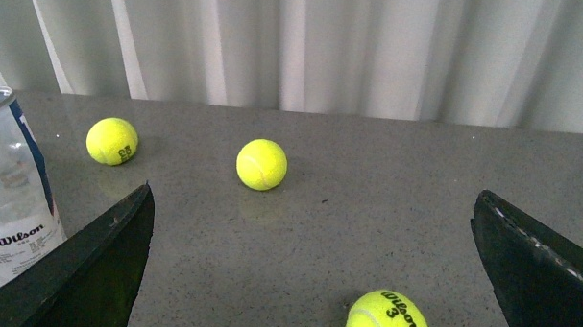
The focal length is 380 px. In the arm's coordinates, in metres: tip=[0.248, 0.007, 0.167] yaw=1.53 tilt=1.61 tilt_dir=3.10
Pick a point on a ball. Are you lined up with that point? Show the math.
Ball: pixel (389, 316)
Spot straight below the gripper: below the image
Offset right in the image ≈ 0.075 m
Offset up in the image ≈ 0.112 m
Image right, in the arm's axes = (cos(yaw), sin(yaw)) = (cos(1.53), sin(1.53)) = (0.041, 0.999)
Image up, in the arm's axes = (-sin(yaw), cos(yaw)) = (-0.999, 0.041)
Move = offset right × image right + offset up × image up = 0.075 × (0.041, 0.999) + 0.112 × (-0.999, 0.041) = (-0.109, 0.080) m
Goal = tip + move = (0.248, 0.007) + (-0.109, 0.080) = (0.139, 0.087) m
Distance to move = √((-0.109)² + 0.080²) = 0.135 m
Lined up (within 0.02 m)? 0.135 ≥ 0.02, so no
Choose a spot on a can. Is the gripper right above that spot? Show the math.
Can: pixel (6, 186)
Spot straight below the gripper: below the image
Offset right in the image ≈ -0.217 m
Offset up in the image ≈ 0.150 m
Image right, in the arm's axes = (cos(yaw), sin(yaw)) = (cos(1.53), sin(1.53)) = (0.041, 0.999)
Image up, in the arm's axes = (-sin(yaw), cos(yaw)) = (-0.999, 0.041)
Move = offset right × image right + offset up × image up = -0.217 × (0.041, 0.999) + 0.150 × (-0.999, 0.041) = (-0.159, -0.211) m
Goal = tip + move = (0.248, 0.007) + (-0.159, -0.211) = (0.089, -0.204) m
Distance to move = √((-0.159)² + (-0.211)²) = 0.264 m
Lined up (within 0.02 m)? 0.264 ≥ 0.02, so no
